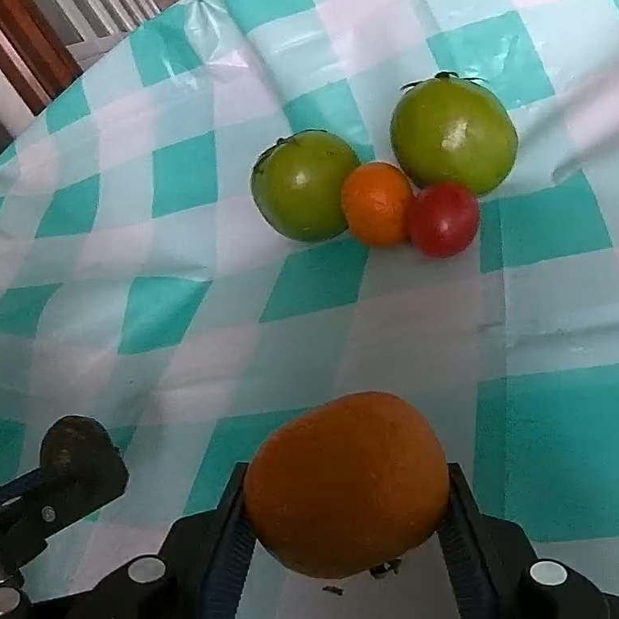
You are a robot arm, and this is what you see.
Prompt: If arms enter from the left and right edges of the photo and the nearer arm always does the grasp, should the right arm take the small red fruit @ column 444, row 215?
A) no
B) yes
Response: B)

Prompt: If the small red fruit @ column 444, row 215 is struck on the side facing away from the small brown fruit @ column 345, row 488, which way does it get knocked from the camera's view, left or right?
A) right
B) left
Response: B)

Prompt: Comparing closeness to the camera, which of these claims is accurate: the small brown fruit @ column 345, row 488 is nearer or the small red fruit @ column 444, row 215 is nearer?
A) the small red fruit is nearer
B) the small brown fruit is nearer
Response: B)

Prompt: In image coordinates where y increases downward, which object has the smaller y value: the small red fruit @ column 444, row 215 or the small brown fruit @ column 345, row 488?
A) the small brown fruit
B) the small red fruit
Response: B)

